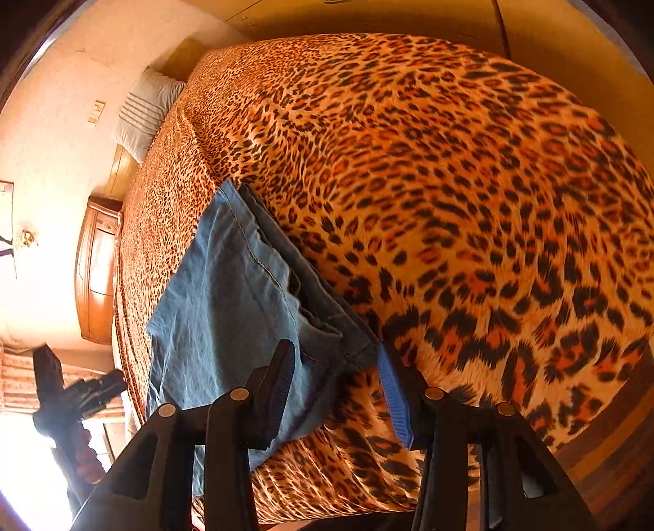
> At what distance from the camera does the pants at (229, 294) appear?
19.3 centimeters
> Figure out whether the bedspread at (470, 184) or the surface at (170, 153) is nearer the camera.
the bedspread at (470, 184)
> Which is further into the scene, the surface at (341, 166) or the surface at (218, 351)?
the surface at (218, 351)
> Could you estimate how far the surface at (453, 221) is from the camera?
11.5 centimeters
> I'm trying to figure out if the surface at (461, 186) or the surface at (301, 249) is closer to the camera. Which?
the surface at (461, 186)
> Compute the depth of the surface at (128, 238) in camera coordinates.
68.0 centimeters
